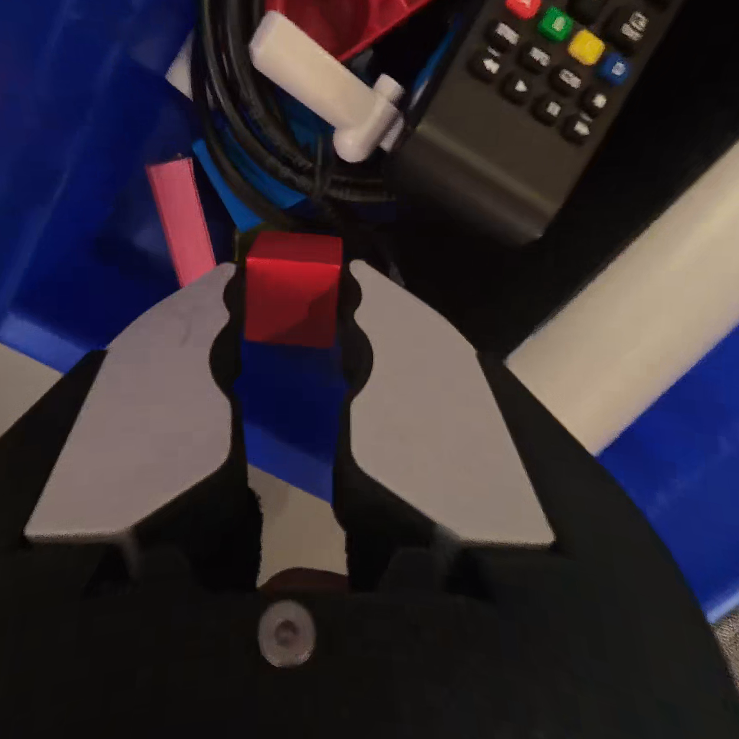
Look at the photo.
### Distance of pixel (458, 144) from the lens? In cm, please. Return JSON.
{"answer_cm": 10.5}

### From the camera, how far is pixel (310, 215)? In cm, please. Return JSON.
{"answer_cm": 14.8}

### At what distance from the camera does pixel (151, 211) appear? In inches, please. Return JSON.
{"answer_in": 6.5}

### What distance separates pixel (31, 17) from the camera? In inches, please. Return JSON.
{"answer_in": 2.8}

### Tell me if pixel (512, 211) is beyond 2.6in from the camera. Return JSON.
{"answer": true}

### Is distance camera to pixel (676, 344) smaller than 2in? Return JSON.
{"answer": false}

